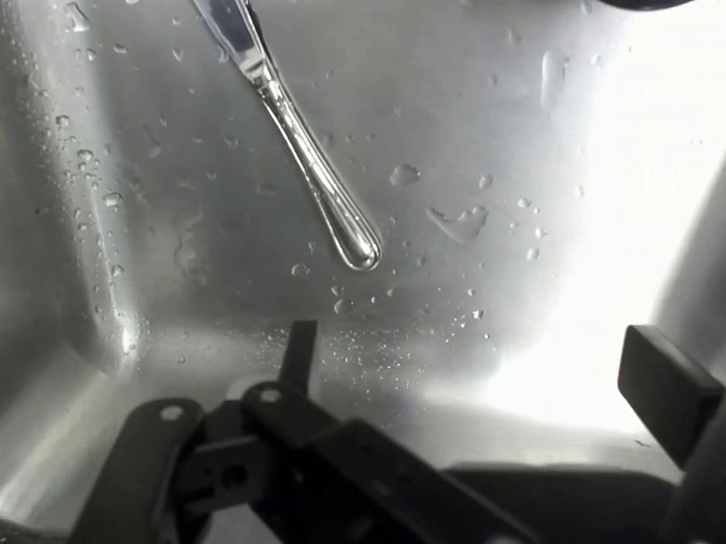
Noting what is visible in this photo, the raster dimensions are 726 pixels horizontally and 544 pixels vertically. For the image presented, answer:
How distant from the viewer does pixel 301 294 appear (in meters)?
0.313

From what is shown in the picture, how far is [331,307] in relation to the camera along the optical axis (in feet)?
1.031

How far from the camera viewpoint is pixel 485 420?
1.015 feet

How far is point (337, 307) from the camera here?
314 mm

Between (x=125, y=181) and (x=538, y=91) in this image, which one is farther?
(x=125, y=181)

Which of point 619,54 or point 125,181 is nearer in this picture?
point 619,54

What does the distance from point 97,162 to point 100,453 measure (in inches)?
5.68

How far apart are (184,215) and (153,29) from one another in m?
0.091

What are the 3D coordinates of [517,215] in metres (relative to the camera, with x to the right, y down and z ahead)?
(0.077, -0.028, 0.274)

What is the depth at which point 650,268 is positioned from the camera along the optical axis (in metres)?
0.278

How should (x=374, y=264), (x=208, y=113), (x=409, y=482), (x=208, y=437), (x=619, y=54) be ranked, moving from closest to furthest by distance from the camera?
(x=409, y=482) < (x=208, y=437) < (x=619, y=54) < (x=208, y=113) < (x=374, y=264)

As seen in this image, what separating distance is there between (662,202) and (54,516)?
0.309m

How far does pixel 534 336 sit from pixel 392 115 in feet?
0.470

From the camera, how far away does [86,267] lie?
30.2 centimetres

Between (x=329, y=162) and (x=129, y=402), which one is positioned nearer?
(x=329, y=162)

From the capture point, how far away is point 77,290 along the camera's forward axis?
0.302 metres

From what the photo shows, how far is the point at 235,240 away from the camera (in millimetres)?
301

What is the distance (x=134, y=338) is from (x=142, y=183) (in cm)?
9.5

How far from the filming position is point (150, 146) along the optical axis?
0.915ft

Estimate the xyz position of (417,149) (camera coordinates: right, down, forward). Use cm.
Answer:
(2.6, -5.9, 26.5)

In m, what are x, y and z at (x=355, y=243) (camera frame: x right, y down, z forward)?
(-0.004, -0.015, 0.293)

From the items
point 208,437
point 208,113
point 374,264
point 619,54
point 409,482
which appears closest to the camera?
point 409,482

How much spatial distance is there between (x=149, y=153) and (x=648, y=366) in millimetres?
242
